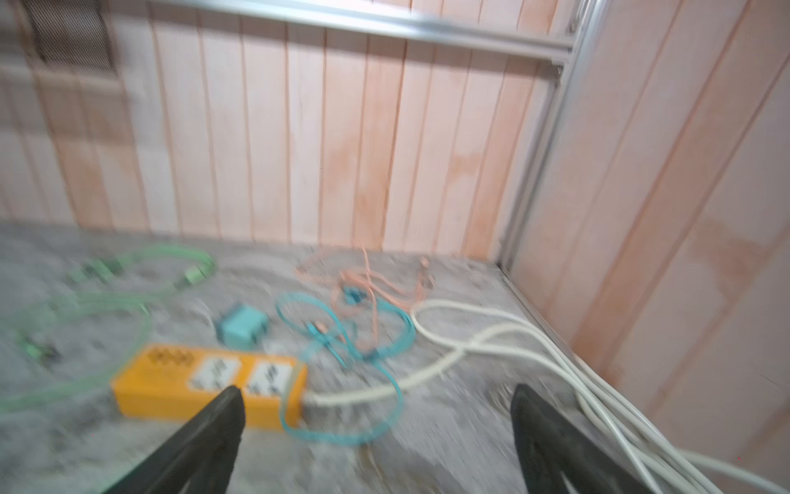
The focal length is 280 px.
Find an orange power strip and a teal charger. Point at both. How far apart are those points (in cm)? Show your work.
Orange power strip: pixel (174, 378), depth ≈ 25.8 cm
Teal charger: pixel (242, 325), depth ≈ 33.4 cm
Gap in the image plane ≈ 3.7 cm
Depth gap = 33.4 - 25.8 = 7.6 cm
Distance = √(gap in the image plane² + depth gap²) = √(3.7² + 7.6²) = 8.5 cm
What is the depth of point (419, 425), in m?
0.28
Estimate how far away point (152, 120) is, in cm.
51.7
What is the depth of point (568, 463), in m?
0.07
